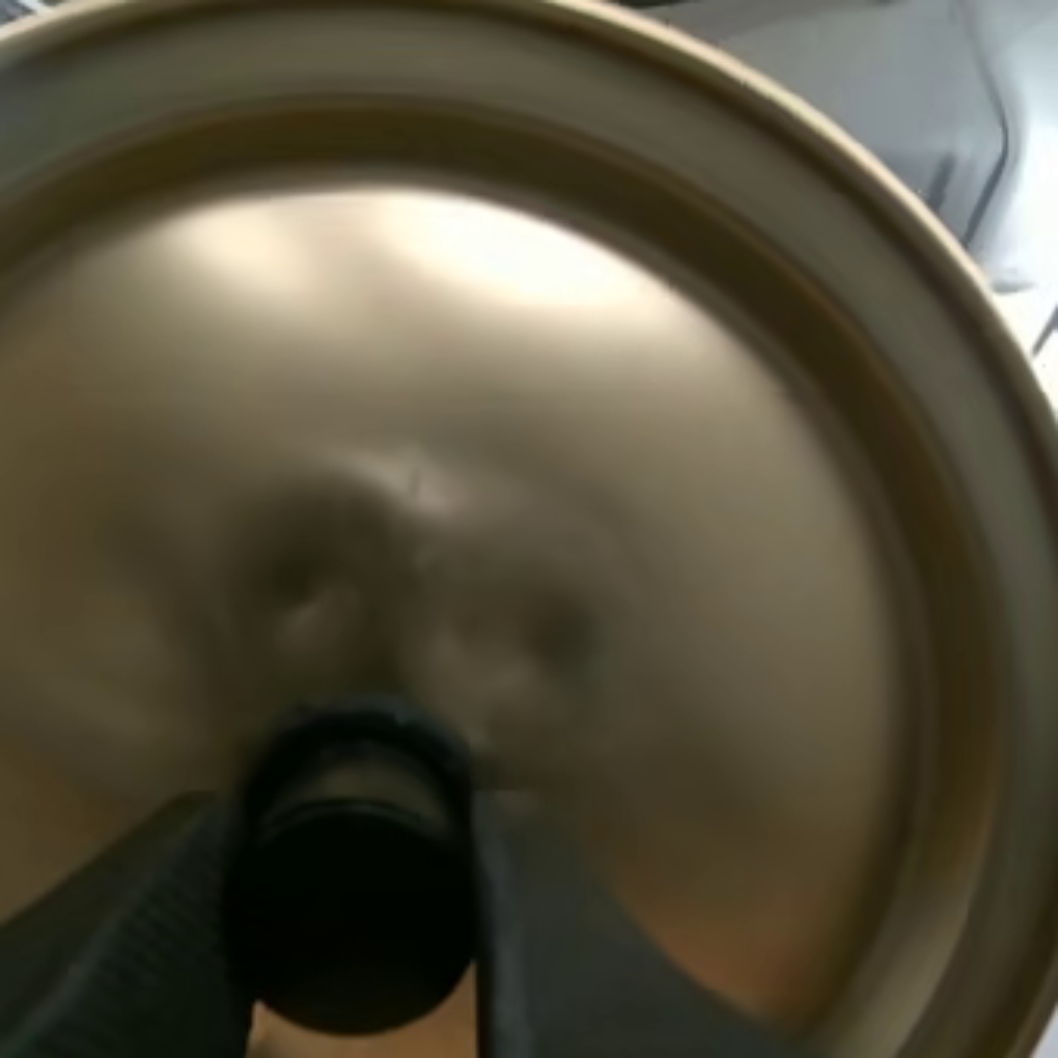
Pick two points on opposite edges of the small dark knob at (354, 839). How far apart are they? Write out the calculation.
Physical span ≈ 3.5 cm
Opposite edges: (354, 707), (354, 1034)
Span in pixels = 1034 - 707 = 327 px
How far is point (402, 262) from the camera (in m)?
0.140
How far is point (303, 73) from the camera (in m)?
0.132
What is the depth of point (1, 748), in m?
0.145
